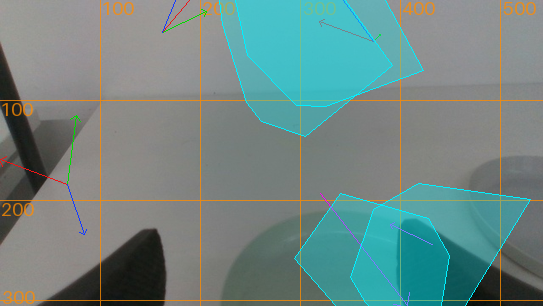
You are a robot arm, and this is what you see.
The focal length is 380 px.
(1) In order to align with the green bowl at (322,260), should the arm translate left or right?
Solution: right
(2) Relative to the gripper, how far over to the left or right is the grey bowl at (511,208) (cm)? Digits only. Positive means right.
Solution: 22.5
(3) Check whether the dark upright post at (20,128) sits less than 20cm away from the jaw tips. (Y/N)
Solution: N.
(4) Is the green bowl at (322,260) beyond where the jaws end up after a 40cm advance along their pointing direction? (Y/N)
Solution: N.
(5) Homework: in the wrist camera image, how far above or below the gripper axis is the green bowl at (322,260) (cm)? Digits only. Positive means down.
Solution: 12.1
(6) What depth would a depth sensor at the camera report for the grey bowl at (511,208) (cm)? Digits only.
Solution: 36.6
